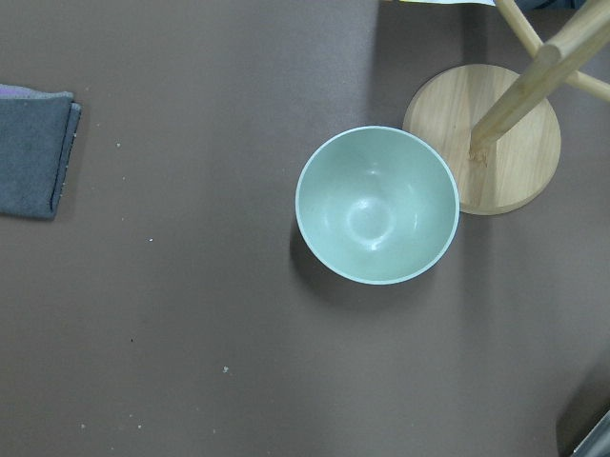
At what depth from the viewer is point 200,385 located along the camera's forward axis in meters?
0.39

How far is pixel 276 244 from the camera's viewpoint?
1.352ft

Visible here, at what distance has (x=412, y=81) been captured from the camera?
44.1cm

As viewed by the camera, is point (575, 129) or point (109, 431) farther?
point (575, 129)

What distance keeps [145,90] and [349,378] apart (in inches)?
13.41

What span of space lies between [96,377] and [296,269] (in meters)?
0.20

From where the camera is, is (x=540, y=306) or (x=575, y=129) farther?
(x=575, y=129)

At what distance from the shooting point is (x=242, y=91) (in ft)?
1.45

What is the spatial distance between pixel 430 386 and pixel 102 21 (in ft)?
1.59

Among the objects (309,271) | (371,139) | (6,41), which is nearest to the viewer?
(371,139)

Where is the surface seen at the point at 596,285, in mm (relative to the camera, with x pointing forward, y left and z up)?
(402, -265, -53)

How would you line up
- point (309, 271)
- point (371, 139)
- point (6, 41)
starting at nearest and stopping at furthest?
1. point (371, 139)
2. point (309, 271)
3. point (6, 41)

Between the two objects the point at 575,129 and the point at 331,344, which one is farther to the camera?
the point at 575,129

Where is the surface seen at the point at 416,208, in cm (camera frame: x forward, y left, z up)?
(39.5, -9.8, 1.6)

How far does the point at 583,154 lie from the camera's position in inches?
16.73

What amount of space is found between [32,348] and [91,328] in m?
0.06

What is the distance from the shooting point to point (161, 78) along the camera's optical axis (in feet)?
1.46

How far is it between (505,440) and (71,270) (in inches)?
16.41

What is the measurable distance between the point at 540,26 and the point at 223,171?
14.09 inches

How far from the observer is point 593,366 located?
0.39 meters

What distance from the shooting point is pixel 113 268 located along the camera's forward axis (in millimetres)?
410

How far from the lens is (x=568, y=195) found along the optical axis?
16.43 inches

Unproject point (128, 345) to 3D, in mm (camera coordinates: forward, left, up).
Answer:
(397, 160, -107)
